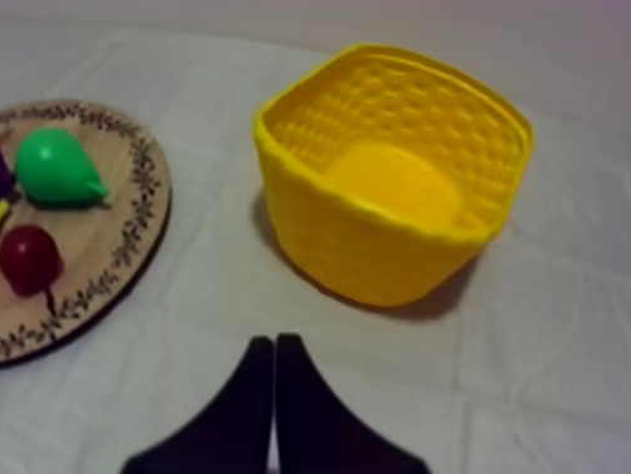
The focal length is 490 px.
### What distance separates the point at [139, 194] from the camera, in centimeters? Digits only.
38.1

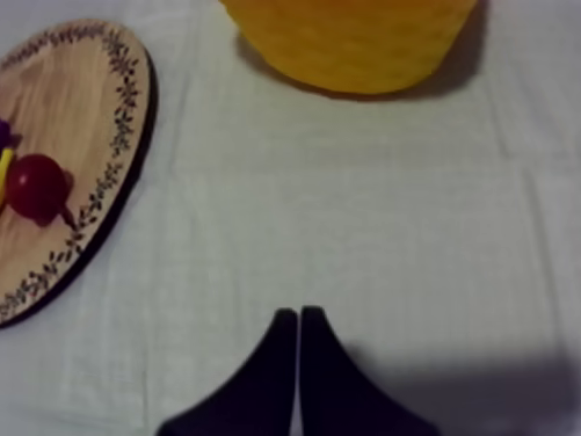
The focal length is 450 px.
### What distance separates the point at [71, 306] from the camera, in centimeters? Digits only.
27.2

